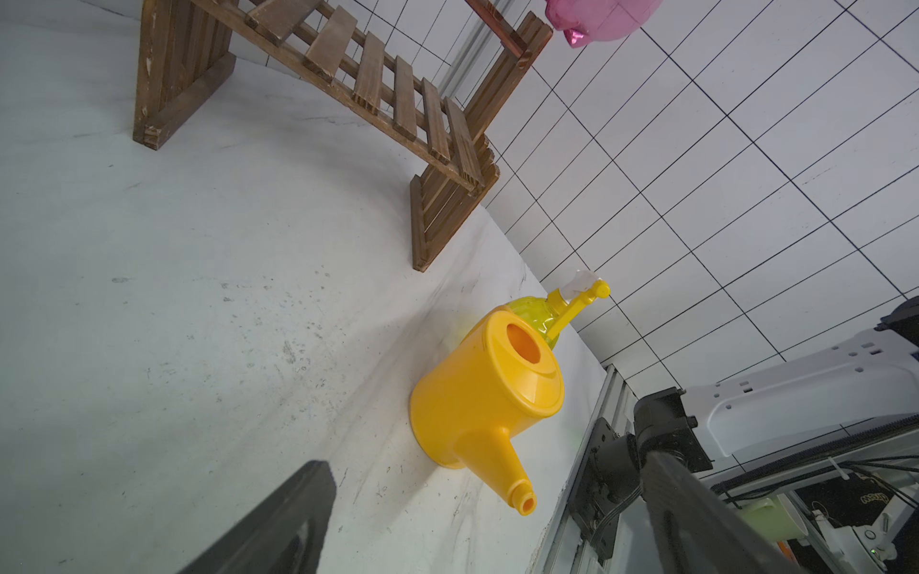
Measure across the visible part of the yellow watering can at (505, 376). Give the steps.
Actual size ≈ 10.4 cm
Edges: (447, 356), (563, 396)
Apparent size = √((563 - 447)² + (396 - 356)²) = 123 px
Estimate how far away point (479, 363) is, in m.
0.253
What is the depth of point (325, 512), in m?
0.090
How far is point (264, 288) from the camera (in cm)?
28.1
